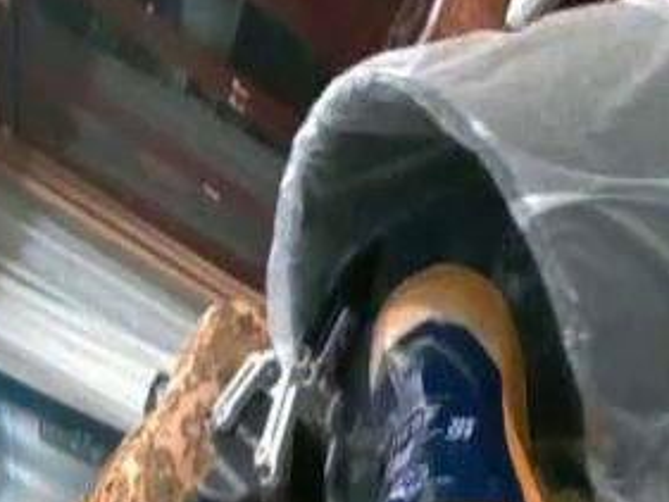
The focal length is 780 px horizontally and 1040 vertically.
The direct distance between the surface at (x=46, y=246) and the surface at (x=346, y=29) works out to 1593 millimeters.
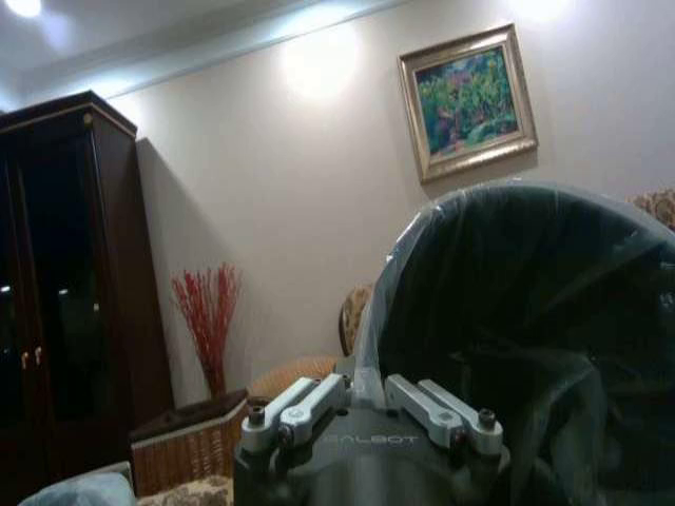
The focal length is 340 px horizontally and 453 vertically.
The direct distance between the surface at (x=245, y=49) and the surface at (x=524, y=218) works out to 2468 millimeters.
